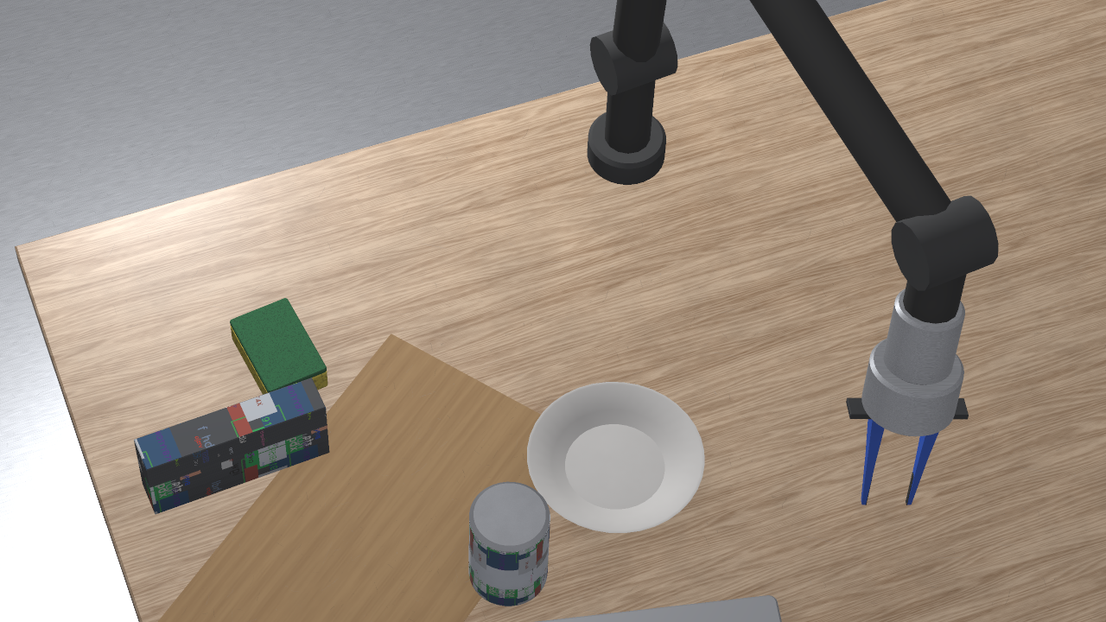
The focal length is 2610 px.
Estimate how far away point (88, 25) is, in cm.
404.7
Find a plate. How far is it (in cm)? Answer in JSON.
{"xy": [615, 457], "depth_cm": 253.2}
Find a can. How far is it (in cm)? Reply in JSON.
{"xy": [509, 543], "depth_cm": 235.1}
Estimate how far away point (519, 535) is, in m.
2.357
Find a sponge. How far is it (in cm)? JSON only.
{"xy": [277, 347], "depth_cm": 256.1}
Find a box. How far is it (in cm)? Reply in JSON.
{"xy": [232, 446], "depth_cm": 244.8}
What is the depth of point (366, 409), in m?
2.560
